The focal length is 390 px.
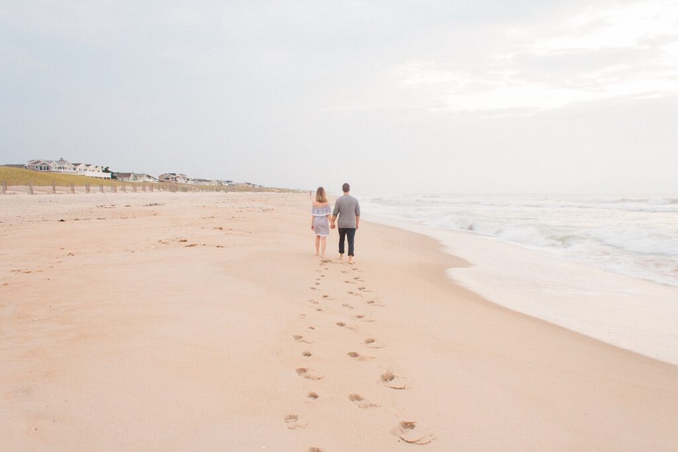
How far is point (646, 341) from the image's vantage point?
4.75m

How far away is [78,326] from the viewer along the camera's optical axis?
3.66m

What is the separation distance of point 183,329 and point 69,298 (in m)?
1.88

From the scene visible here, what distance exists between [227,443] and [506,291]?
6.18 meters

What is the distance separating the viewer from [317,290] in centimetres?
597

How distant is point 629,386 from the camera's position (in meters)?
3.50

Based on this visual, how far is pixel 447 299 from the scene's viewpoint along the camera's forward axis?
623cm

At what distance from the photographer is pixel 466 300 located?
20.8ft

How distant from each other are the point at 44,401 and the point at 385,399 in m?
2.26

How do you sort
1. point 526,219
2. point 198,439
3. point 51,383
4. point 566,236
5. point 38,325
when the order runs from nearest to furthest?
point 198,439 → point 51,383 → point 38,325 → point 566,236 → point 526,219

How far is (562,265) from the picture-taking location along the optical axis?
395 inches

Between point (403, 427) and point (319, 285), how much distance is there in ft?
12.5

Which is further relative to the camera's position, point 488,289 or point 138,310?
point 488,289

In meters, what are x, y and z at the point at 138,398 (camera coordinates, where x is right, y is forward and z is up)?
(-1.33, 2.57, -1.14)

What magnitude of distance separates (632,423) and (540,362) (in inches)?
40.3

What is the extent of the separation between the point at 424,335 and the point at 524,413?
1537 mm

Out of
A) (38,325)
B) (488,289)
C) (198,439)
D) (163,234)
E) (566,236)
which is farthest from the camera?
(566,236)

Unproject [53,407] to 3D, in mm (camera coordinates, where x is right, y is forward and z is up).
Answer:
(-1776, 2404, -1128)

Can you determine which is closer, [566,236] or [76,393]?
[76,393]

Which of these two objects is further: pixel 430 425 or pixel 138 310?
pixel 138 310

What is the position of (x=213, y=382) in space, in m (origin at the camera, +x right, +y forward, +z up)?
(-0.92, 2.84, -1.15)

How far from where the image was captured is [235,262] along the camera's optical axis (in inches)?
279

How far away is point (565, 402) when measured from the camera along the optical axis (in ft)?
10.1
